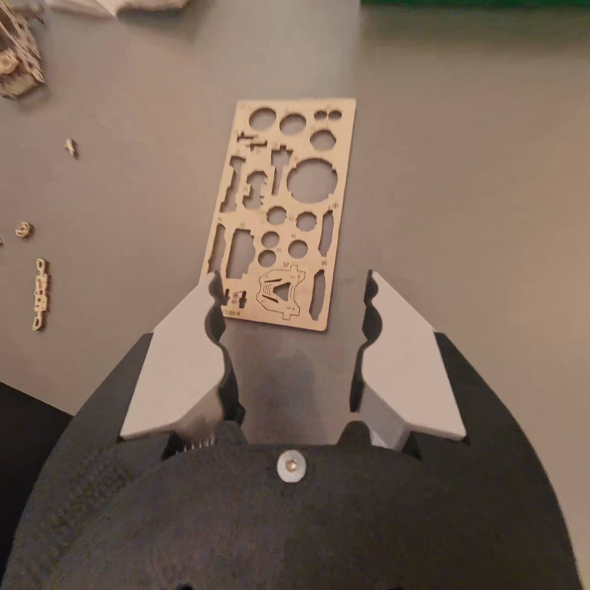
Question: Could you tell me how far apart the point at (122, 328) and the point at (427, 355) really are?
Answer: 19.4 centimeters.

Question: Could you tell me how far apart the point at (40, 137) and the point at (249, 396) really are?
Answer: 29.5 centimeters.

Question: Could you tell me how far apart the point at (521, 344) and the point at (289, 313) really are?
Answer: 13.2 centimeters.

